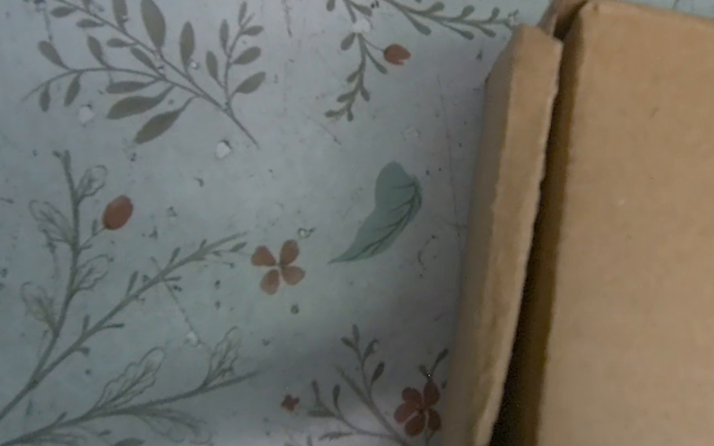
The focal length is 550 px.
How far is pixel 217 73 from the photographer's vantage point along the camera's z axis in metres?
0.142

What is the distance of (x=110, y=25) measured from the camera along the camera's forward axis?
143 millimetres

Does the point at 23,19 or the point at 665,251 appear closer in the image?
the point at 665,251

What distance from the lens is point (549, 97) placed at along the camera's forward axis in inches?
3.52

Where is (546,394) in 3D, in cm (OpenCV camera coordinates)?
(3.2, 2.7, 8.9)

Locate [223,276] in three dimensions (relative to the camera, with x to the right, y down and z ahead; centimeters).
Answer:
(-3.0, 1.2, 14.5)

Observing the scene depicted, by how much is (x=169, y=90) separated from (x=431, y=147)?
65mm

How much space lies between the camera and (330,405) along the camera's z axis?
0.146 meters

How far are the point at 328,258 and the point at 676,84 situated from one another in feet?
0.294

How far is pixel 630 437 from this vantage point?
89 millimetres

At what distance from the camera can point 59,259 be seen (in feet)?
0.480

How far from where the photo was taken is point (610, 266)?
0.291 ft

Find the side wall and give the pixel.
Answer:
(503, 231)

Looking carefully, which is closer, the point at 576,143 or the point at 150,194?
the point at 576,143

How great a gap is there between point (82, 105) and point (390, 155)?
73 millimetres

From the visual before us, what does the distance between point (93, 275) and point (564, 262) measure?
0.111 m

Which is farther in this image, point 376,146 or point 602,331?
point 376,146

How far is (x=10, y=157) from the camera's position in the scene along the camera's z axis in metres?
0.145
